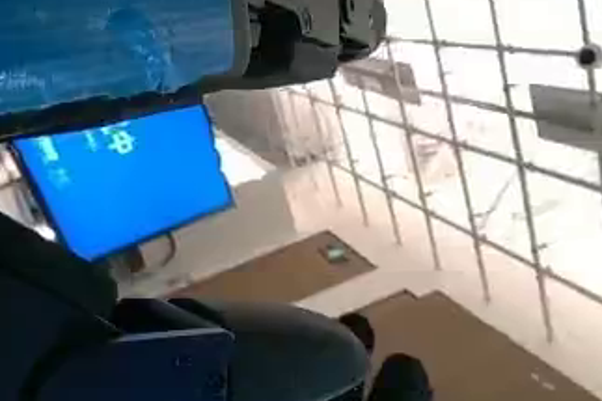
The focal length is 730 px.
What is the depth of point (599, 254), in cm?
327.7
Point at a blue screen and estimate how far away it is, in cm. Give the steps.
Location: (122, 178)
Opposite edges: (38, 205), (217, 151)
Span in pixels = sqrt((217 - 38)**2 + (205 - 151)**2) = 187 px
Real span ~ 34.1 cm
Distance from the camera = focal length * real span / span in pixels = 730 * 34.1 / 187 = 133.1 cm
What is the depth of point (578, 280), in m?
3.425
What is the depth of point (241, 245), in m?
4.847
